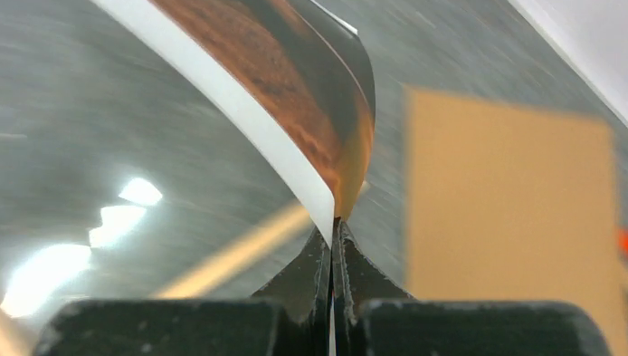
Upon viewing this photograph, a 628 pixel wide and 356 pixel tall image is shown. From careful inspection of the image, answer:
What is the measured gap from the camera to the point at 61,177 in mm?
362

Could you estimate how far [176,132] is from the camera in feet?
1.280

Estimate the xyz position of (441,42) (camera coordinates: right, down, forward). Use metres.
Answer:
(0.157, -0.167, 0.476)

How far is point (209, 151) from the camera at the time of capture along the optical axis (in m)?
0.394

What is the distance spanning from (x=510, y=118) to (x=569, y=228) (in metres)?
0.154

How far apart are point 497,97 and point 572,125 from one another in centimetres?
11.5

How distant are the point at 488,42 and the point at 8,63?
520 mm

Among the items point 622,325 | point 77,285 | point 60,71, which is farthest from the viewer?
point 622,325

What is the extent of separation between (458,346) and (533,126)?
20.73 inches

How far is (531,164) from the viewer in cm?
46.7

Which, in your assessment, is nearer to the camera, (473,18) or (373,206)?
(373,206)

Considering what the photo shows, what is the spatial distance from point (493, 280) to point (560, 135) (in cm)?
21.3

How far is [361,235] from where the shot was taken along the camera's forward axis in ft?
1.340

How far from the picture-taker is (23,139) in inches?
14.25

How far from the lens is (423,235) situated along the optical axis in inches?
16.57

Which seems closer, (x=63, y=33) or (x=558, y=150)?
(x=63, y=33)

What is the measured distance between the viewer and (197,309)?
1.33 inches

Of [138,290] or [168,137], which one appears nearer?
[138,290]

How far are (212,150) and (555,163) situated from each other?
412mm

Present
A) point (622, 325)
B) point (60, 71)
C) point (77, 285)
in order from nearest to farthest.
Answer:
point (77, 285), point (60, 71), point (622, 325)

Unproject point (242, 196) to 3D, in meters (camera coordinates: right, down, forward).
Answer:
(-0.070, 0.018, 0.392)

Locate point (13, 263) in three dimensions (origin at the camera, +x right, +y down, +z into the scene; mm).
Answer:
(-254, 72, 342)

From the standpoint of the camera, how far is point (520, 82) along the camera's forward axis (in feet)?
1.608
